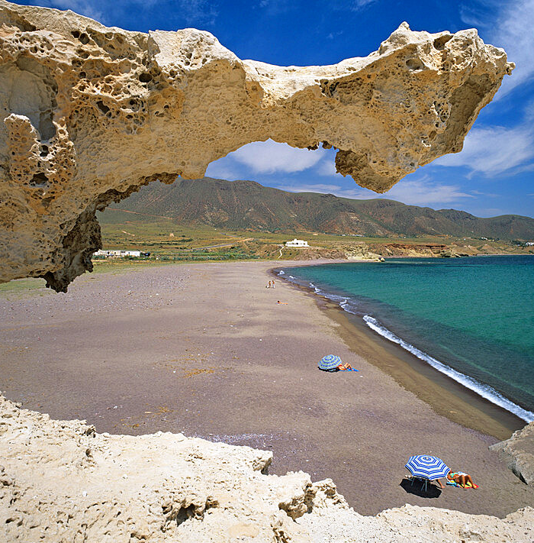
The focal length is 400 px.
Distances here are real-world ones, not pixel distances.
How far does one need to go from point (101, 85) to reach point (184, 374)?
11.9 meters

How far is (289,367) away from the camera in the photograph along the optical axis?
55.0 feet

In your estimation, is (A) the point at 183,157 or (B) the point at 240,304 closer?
(A) the point at 183,157

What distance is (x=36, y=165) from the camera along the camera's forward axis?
16.3ft

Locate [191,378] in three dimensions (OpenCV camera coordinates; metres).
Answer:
(-2.77, 3.92, 14.82)

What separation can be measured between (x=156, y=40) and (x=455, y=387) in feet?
54.0

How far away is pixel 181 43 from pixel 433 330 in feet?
86.9

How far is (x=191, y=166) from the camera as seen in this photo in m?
6.30

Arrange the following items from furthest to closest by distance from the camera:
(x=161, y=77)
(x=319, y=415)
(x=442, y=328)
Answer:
(x=442, y=328), (x=319, y=415), (x=161, y=77)

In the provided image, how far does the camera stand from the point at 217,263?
77833mm

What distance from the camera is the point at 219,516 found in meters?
3.78

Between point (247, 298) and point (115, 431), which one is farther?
point (247, 298)

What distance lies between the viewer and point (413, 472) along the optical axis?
9.16 metres

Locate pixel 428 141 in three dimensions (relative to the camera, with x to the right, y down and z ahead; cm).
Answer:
(245, -197, 585)

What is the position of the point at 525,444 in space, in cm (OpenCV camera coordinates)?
(694, 462, 1051)

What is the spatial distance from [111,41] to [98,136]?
1.20m

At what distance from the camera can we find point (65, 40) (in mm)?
4840

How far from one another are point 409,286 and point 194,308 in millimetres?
35429

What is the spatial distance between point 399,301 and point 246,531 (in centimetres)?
3935

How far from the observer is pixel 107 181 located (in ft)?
19.0

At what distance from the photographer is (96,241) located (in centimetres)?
728

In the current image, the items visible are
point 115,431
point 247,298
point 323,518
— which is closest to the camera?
point 323,518

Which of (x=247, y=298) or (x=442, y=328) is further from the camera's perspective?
(x=247, y=298)
